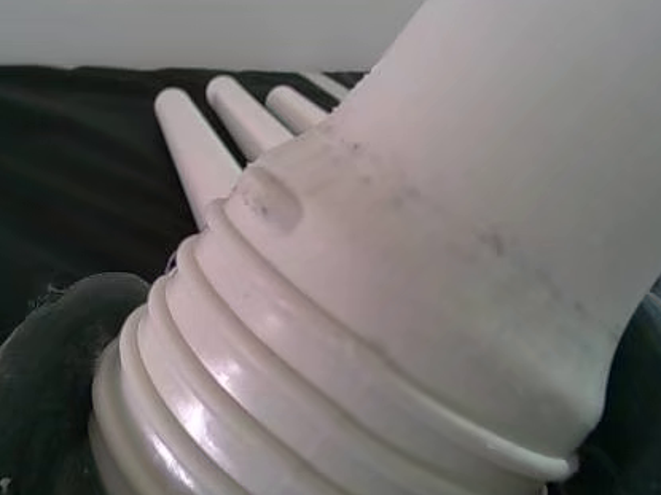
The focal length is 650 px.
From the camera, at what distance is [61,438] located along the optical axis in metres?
0.06

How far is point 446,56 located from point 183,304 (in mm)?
36

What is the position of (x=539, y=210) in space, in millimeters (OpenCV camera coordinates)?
(19, -3, 60)

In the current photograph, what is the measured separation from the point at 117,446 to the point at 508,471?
0.125 ft

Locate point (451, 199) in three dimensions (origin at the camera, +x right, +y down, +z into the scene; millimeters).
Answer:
(11, -4, 60)

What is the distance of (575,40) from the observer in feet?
0.19

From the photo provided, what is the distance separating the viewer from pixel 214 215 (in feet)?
0.22

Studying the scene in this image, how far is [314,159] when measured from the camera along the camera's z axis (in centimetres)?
6.3

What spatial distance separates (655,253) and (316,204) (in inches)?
1.29

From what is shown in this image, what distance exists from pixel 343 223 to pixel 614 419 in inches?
1.37

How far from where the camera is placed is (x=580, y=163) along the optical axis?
0.195 ft

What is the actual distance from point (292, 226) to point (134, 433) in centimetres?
2.6

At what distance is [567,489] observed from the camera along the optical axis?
0.228 ft

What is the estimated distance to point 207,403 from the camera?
60 millimetres

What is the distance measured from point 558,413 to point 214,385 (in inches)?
1.30

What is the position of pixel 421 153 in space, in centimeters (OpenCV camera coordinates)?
(0.8, -0.9, 6.1)

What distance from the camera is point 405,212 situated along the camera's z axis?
0.197 ft

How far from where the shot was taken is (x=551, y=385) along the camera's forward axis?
0.204 feet
